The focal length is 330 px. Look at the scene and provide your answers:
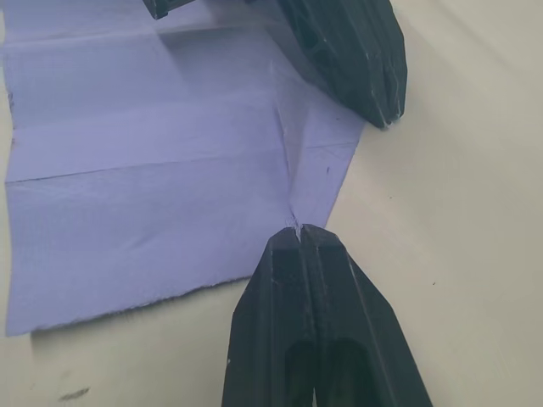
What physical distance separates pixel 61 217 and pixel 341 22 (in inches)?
4.13

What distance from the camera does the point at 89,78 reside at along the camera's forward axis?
12.5 centimetres

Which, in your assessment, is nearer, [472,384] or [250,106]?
[472,384]

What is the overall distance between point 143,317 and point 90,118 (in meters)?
0.073

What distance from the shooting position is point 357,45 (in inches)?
4.12

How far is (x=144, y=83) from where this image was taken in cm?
12.7

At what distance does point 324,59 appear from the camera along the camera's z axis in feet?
0.397

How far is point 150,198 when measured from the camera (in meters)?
0.103

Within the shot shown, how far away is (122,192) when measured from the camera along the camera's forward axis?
0.335ft

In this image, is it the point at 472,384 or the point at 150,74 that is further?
the point at 150,74

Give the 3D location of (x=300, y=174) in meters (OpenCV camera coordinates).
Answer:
(0.010, -0.009, 0.113)

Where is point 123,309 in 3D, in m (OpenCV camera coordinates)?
(-0.040, 0.029, 0.087)

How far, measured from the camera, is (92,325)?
8.4cm

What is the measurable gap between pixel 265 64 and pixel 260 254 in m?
0.081

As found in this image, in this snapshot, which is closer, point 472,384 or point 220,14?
point 472,384

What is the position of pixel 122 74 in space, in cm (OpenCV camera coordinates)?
(-5.9, -4.9, 12.8)

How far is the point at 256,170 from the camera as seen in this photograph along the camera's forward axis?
0.369ft

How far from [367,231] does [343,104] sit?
0.053m

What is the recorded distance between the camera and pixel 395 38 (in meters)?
0.113
